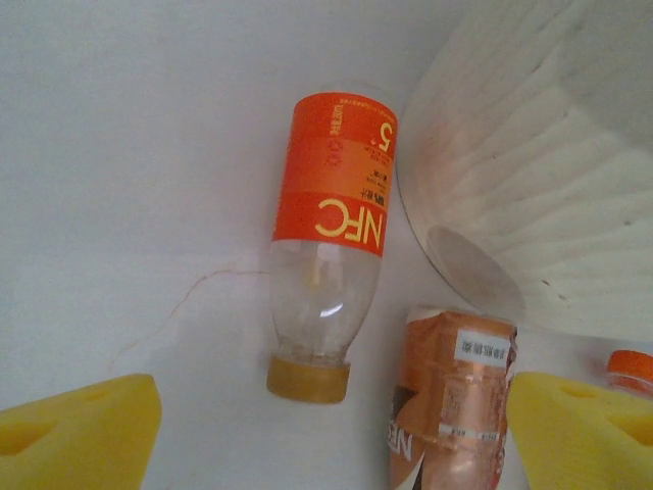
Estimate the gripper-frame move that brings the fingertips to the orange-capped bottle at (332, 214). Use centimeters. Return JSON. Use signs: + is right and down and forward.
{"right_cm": 0, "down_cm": 0, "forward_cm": 10}
